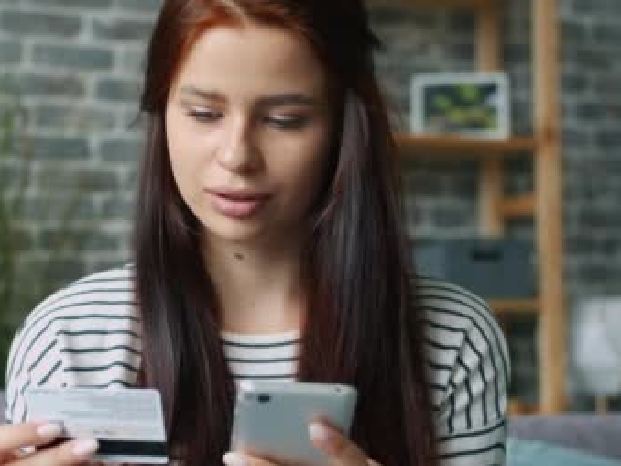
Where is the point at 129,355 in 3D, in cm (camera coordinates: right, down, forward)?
(-19, 13, 129)

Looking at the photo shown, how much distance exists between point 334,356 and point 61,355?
288mm

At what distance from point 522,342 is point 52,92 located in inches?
65.9

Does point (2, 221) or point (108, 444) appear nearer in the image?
point (108, 444)

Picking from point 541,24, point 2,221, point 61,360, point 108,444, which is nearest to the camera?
point 108,444

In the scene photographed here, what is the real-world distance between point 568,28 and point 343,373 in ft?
9.97

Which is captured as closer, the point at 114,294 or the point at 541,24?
the point at 114,294

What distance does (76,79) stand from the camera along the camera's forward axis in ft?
11.4

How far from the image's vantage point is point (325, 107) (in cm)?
123

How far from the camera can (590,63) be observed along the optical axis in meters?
4.11

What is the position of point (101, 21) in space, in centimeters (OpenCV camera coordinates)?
(-61, -62, 352)

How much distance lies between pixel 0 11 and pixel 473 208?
1.59m

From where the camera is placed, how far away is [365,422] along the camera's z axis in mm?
1281

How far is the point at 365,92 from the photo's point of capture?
127cm

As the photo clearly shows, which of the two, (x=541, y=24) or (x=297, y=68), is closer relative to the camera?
(x=297, y=68)

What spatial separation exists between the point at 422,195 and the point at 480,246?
35cm

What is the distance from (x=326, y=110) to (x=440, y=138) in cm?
233

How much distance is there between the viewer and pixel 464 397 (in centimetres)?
129

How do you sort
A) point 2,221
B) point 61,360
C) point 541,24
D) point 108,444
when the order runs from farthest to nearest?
point 541,24 > point 2,221 > point 61,360 > point 108,444

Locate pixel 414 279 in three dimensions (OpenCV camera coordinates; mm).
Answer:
(116, 52, 1369)

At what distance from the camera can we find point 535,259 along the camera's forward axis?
374cm

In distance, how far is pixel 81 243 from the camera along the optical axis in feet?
11.3

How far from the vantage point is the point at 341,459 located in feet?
3.33
